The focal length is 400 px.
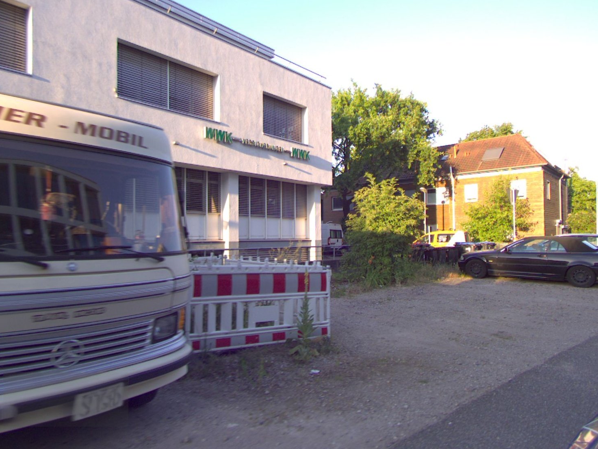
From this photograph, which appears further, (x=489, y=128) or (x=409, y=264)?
(x=489, y=128)

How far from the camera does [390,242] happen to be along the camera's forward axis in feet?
39.2

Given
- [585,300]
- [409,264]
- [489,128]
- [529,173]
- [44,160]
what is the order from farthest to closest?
1. [489,128]
2. [529,173]
3. [409,264]
4. [585,300]
5. [44,160]

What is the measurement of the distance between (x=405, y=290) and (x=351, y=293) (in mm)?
1675

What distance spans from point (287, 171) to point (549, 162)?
20.5 m

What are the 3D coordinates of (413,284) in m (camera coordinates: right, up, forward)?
(3.20, -1.63, 11.61)

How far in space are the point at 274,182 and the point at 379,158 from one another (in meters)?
12.4

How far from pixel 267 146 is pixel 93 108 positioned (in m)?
13.8

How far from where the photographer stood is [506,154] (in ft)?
101

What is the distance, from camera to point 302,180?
19258 millimetres

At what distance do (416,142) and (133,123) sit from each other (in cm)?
2725

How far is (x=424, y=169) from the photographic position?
28202mm

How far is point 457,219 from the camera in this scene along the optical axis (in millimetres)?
32019

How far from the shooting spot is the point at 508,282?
478 inches

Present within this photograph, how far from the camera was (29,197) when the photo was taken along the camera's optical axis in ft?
12.8

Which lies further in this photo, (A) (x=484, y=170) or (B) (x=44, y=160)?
(A) (x=484, y=170)

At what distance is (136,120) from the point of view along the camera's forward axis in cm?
332

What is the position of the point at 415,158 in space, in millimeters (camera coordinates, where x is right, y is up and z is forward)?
(8577, 4727, 30595)

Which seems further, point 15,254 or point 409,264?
point 409,264

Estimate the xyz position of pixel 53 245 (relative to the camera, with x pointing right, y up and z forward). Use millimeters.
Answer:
(-1749, -144, 2755)

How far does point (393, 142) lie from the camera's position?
1079 inches

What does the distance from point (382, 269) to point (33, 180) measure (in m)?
9.87

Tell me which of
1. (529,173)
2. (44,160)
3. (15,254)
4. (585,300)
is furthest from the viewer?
(529,173)
